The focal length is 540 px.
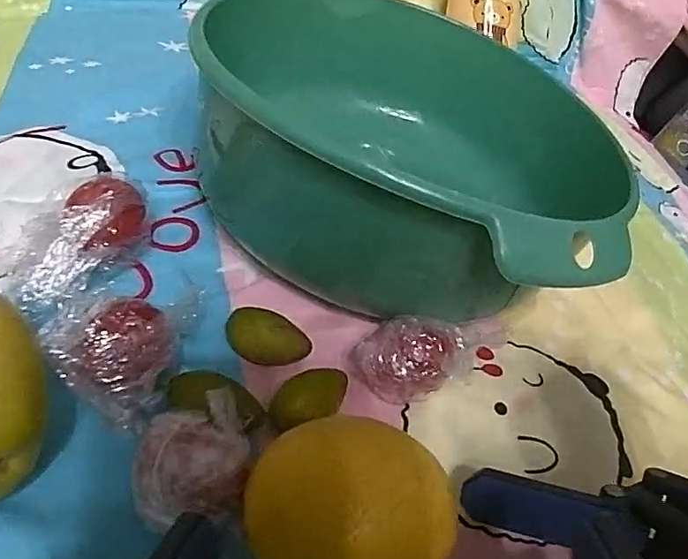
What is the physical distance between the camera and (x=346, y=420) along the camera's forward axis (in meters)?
0.13

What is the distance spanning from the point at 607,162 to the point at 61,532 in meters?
0.27

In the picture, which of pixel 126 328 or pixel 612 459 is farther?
pixel 612 459

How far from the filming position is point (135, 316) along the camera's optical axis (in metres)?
0.16

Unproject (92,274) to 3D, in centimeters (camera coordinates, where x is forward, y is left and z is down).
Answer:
(17.7, 8.9, -0.5)

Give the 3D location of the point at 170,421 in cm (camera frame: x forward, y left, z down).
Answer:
(13.7, 4.7, 3.6)

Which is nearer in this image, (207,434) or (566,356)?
(207,434)

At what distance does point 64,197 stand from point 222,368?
111 millimetres

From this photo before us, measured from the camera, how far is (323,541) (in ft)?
0.36

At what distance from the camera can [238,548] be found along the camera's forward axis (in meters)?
0.14

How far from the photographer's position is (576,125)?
0.27 meters

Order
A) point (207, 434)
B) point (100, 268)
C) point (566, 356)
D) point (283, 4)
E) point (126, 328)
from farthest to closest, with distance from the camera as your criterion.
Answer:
point (283, 4) > point (566, 356) > point (100, 268) > point (126, 328) > point (207, 434)

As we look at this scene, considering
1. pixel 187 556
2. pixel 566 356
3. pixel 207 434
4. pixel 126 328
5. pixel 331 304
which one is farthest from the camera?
pixel 566 356

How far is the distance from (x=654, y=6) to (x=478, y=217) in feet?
2.09

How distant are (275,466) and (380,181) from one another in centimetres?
8.0

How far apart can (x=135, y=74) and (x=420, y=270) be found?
237 mm

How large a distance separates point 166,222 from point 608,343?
8.79 inches

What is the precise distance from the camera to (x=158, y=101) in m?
0.29

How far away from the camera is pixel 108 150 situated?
0.25 meters

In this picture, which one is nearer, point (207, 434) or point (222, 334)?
point (207, 434)

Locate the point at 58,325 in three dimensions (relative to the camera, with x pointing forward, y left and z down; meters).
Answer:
(0.141, 0.083, 0.010)

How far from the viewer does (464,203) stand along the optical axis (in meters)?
0.15

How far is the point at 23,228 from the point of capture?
0.19 metres
